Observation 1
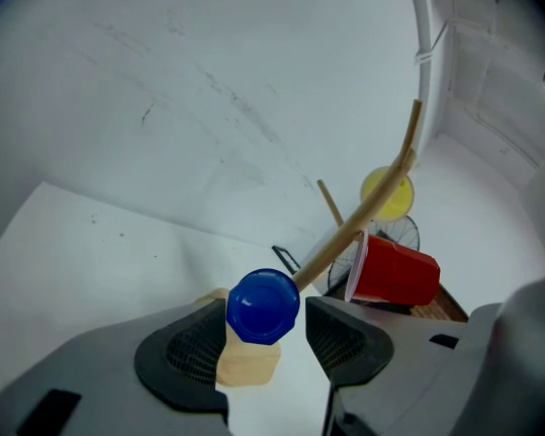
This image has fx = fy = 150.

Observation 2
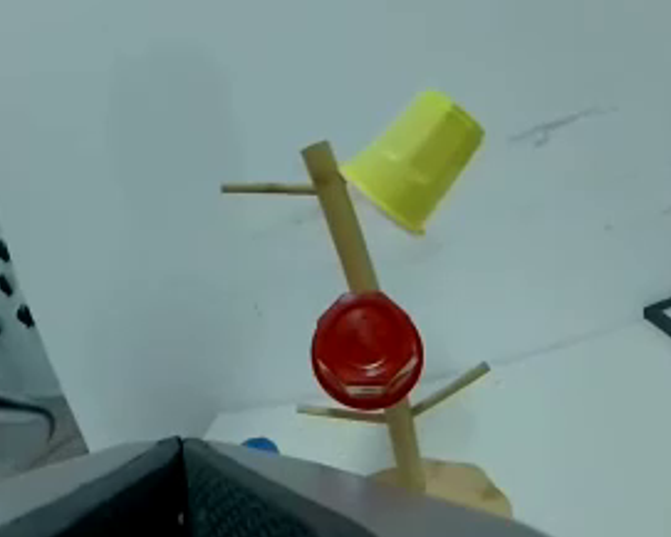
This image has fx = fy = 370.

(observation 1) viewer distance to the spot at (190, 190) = 294 mm
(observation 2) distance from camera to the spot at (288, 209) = 549 mm
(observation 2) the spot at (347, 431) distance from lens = 505 mm
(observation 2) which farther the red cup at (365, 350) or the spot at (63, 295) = The spot at (63, 295)
